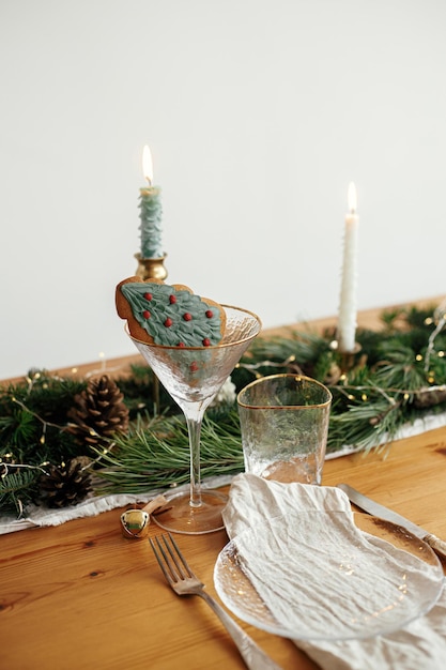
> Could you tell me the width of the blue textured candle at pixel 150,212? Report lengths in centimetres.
approximately 2.0 cm
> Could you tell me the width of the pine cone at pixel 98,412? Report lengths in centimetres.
approximately 5.1 cm
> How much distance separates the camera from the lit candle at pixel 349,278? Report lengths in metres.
approximately 1.233 m
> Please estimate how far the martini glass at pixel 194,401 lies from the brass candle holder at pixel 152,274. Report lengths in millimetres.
approximately 176 mm
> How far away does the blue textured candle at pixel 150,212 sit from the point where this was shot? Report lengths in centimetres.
approximately 108.1 cm
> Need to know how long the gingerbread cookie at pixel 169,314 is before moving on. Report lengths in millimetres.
approximately 91 mm
